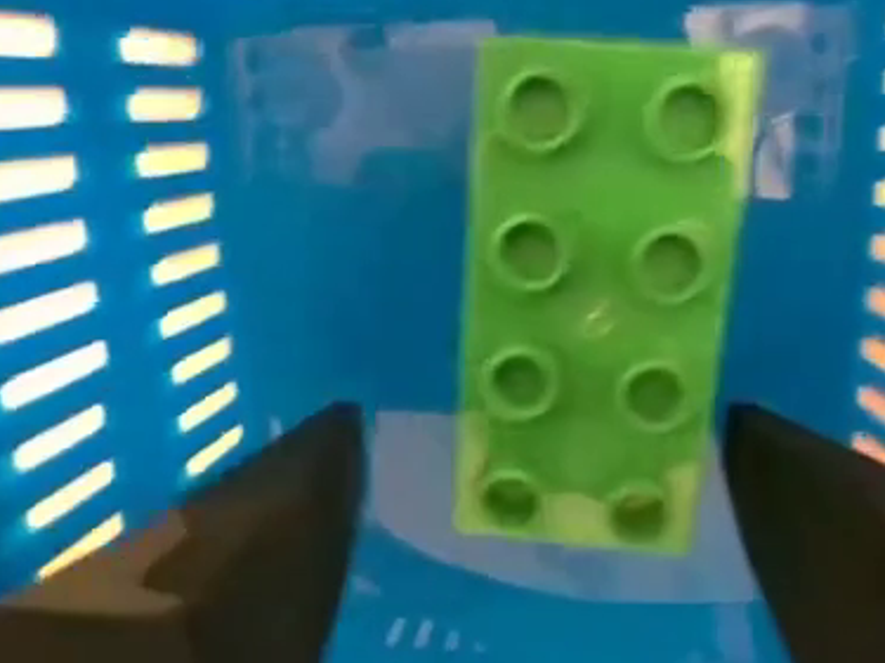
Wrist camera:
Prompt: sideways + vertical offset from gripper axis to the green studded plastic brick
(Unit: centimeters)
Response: right by 0.3 cm and up by 2.6 cm

